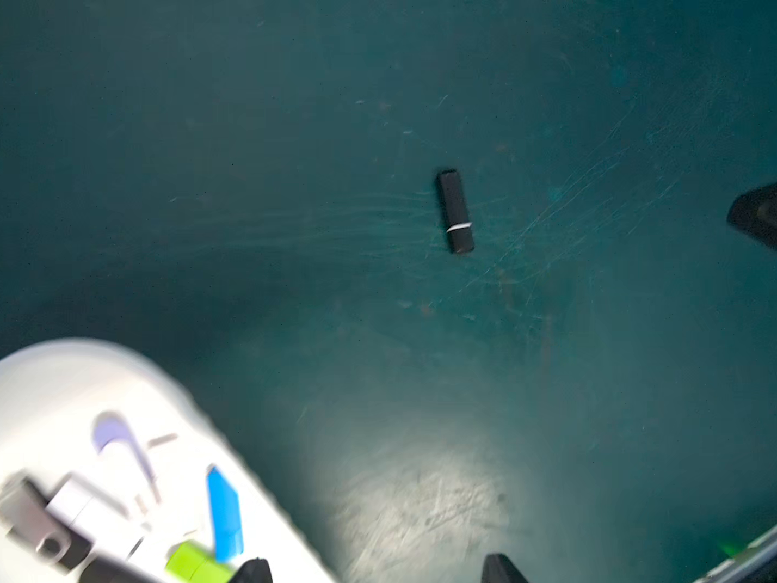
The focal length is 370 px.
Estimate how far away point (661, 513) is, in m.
0.31
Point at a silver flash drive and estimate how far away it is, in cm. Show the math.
Location: (21, 502)
Edge pixels: (2, 488), (66, 552)
Span in pixels = √((66 - 2)² + (552 - 488)²) = 91 px
True span ≈ 4.9 cm
Distance from the camera = focal length × true span / span in pixels = 370 × 4.9 / 91 = 19.9 cm
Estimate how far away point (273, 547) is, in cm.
23.8
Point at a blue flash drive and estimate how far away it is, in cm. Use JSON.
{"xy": [224, 504], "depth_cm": 23.0}
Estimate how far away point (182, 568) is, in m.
0.22
